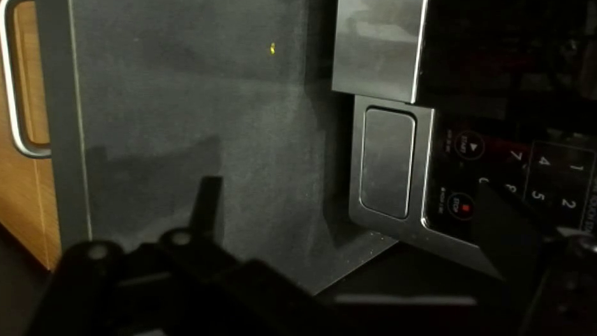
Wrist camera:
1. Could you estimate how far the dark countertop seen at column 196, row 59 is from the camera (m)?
About 0.231 m.
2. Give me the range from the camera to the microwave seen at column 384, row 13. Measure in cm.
24.6 cm from the camera.
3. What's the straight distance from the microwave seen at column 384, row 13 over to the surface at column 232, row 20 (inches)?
Approximately 3.2 in.
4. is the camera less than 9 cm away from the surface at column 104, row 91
No
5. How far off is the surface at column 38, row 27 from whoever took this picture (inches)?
It's roughly 8.0 in from the lens.
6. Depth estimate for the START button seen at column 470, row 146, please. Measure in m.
I'd say 0.260 m.
